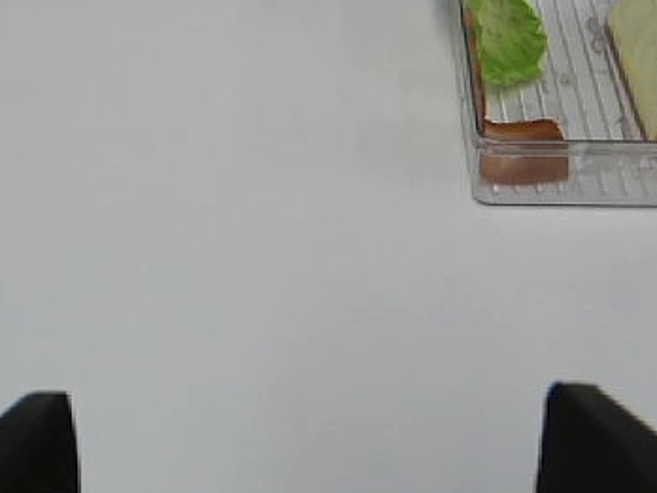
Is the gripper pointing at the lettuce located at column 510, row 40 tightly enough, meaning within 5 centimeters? no
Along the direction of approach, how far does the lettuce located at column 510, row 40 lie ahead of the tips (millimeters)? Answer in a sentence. Looking down the gripper's axis, the fingertips are behind the lettuce located at column 510, row 40 by 420 millimeters.
